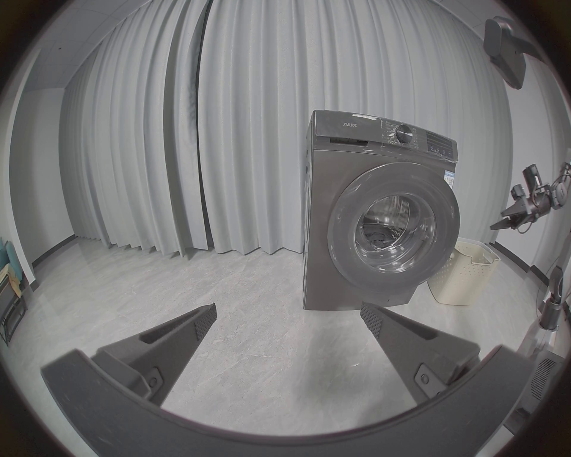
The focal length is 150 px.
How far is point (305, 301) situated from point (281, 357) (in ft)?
0.88

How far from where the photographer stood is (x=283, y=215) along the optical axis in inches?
44.10

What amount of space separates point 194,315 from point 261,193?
39.02 inches

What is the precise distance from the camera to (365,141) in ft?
1.31

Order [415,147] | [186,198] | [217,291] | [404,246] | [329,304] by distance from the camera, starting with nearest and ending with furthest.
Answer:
[415,147] → [404,246] → [329,304] → [217,291] → [186,198]

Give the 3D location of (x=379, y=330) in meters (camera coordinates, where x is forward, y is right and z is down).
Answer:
(0.072, 0.057, 0.061)

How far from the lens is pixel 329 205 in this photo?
493mm

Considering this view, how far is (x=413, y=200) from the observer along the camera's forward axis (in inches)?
17.89

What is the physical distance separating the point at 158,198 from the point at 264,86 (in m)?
1.01

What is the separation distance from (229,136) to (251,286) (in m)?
0.95

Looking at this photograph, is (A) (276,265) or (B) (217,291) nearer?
(B) (217,291)

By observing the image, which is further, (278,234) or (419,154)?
(278,234)

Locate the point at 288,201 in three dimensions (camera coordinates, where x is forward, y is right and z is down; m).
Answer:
(1.058, 0.030, -0.181)

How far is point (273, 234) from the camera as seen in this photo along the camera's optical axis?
1148 millimetres

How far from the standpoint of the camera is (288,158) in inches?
36.98

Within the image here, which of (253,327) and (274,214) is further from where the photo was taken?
(274,214)

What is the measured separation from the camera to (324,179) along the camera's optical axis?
462 mm

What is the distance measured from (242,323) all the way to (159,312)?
1.613 feet

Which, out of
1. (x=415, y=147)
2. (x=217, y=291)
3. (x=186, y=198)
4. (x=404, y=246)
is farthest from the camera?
(x=186, y=198)

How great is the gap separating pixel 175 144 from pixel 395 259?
1.43 metres

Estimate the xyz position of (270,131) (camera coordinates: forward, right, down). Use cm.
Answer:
(87.0, -8.8, -60.2)

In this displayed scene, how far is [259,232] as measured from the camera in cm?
116.7

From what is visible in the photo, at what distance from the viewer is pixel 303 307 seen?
737 mm
